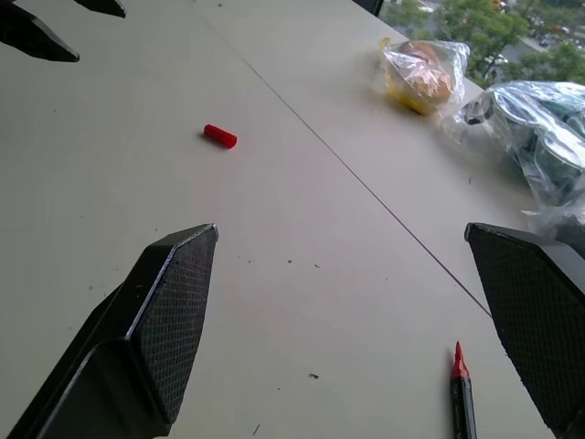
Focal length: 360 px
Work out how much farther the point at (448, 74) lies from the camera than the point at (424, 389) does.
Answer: Estimated 25.0 cm.
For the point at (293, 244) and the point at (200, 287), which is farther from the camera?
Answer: The point at (293, 244) lies farther out.
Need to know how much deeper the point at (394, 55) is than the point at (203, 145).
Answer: That's about 12.5 cm.
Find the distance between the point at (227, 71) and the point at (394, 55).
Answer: approx 22.5 cm
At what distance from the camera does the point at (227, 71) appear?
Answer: Depth: 47.7 cm.
